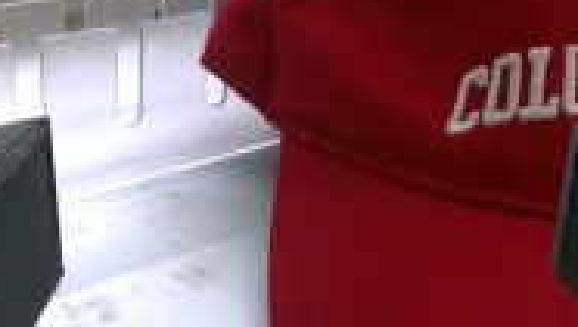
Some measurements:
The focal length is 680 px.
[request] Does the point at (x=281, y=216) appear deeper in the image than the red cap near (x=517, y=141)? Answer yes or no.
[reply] Yes.
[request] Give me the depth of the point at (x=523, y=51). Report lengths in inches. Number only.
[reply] 7.3
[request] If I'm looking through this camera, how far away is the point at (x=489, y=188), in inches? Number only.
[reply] 7.3
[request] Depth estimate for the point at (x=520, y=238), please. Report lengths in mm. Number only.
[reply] 178
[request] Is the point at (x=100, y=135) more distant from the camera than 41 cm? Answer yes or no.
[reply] No.
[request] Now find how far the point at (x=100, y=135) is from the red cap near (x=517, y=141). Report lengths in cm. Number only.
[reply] 16.0
